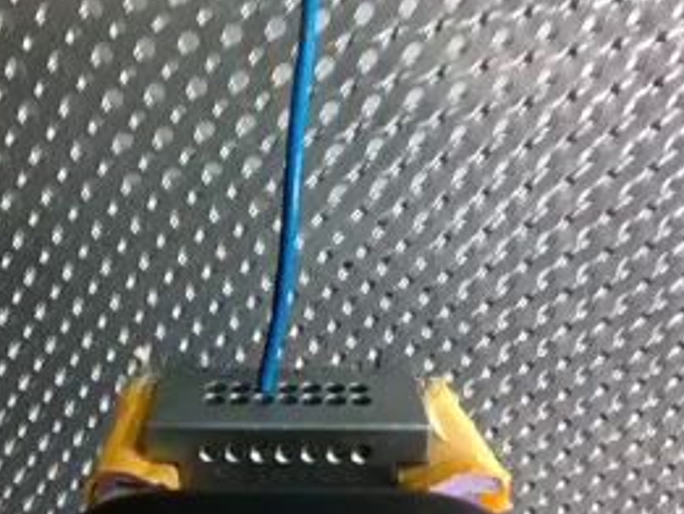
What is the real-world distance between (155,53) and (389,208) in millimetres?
133

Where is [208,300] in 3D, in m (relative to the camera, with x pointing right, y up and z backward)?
(-0.070, -0.022, -0.407)

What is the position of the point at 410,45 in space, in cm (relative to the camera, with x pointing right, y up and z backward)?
(3.1, 9.6, -37.0)

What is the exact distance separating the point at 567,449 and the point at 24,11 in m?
0.366

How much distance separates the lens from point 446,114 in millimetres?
381

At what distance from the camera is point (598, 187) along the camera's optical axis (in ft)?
1.315

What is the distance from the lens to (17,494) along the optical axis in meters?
0.444

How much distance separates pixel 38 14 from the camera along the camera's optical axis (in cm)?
34.8

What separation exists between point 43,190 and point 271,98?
0.394 ft

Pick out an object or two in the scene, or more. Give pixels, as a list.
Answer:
- connector (289, 413)

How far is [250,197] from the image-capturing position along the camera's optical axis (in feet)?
1.272

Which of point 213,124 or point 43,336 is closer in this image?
point 213,124

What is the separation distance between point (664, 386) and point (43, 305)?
0.339m

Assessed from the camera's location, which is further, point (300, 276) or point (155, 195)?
point (300, 276)

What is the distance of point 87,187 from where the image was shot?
0.382 metres

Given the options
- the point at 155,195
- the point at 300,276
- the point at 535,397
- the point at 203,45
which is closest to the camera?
the point at 203,45

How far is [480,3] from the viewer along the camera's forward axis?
0.363 meters

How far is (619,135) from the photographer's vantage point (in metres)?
0.391
